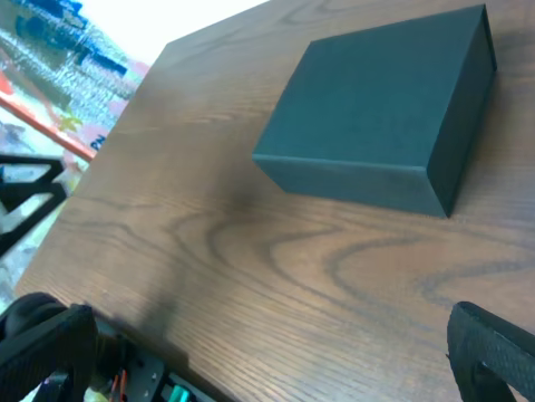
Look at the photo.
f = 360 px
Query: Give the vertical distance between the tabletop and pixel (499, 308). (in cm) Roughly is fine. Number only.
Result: 0
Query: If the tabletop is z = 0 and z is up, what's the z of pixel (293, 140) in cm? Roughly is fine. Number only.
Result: 8
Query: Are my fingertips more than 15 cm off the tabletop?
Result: yes
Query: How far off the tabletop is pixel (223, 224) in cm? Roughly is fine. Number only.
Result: 0
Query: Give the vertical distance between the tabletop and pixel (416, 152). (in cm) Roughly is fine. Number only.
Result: 8
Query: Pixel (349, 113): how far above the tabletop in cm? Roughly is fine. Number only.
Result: 8
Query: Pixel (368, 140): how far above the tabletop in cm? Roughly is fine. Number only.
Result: 8
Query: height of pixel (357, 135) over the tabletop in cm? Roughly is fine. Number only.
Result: 8
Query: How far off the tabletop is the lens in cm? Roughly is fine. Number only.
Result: 33
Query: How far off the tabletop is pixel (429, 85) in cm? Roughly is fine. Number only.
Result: 8
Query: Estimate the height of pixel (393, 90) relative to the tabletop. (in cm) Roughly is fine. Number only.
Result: 8
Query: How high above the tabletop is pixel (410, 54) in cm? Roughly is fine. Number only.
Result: 8
